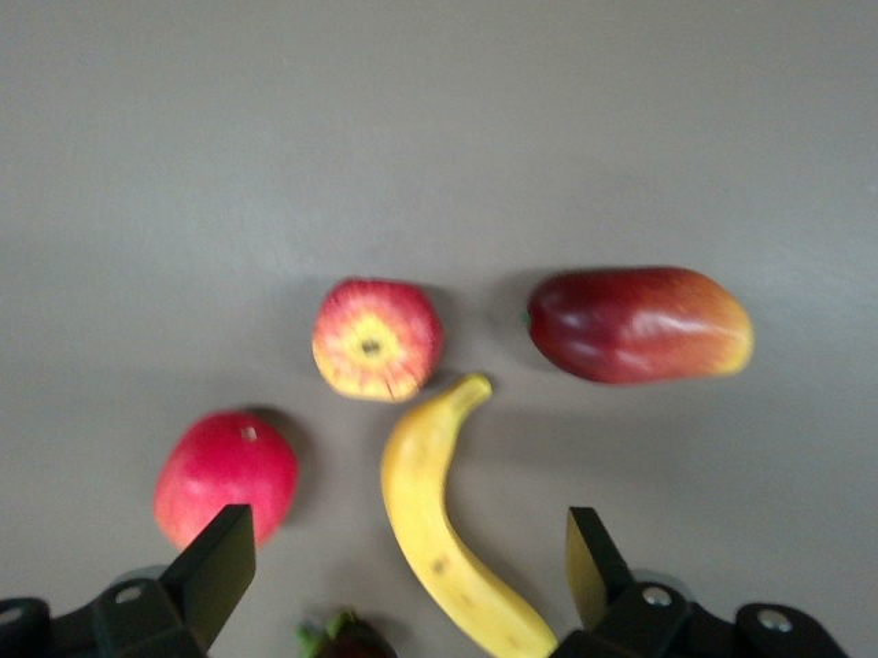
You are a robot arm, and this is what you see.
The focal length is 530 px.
- Rotating the picture 90 degrees counterclockwise, which would sit farther right, the banana or the apple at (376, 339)?
- the banana
- Would the banana survive a crop that discards everything to the left of the gripper?
- yes
- Would a small move of the gripper to the camera's right take it farther from the banana?
- no
